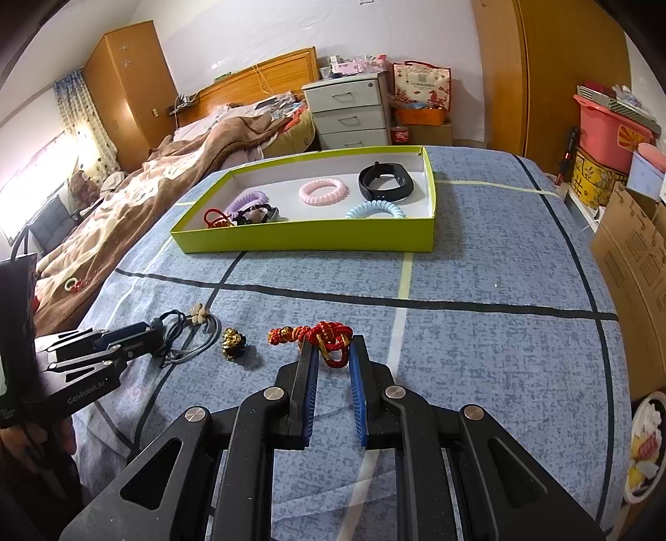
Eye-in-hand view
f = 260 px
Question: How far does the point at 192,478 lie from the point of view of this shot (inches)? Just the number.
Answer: 1.6

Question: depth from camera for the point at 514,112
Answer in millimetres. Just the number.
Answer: 650

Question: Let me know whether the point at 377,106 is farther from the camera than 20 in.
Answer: Yes.

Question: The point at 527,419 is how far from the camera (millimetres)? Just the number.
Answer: 89

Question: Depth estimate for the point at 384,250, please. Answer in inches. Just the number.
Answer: 7.7

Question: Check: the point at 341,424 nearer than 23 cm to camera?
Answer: Yes.

